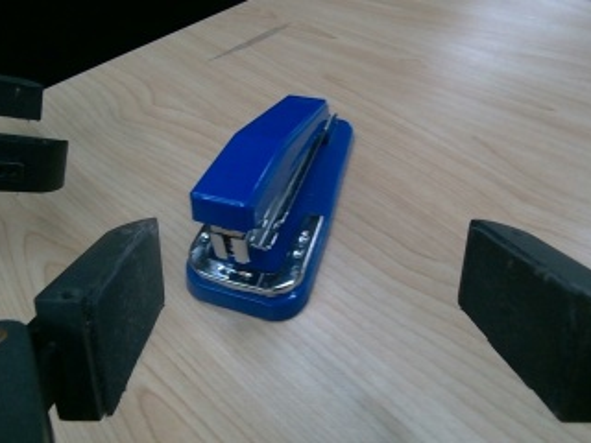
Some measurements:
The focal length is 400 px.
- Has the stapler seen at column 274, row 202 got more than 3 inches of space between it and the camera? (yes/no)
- yes
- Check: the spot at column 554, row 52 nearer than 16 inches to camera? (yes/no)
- yes
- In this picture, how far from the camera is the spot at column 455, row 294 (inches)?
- The spot at column 455, row 294 sits about 7.0 inches away.
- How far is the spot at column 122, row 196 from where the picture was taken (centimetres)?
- The camera is 22.6 centimetres from the spot at column 122, row 196.
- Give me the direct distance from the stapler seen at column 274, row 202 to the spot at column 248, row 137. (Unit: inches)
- Roughly 1.1 inches.
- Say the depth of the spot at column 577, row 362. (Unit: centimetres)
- It's about 6.8 centimetres away.
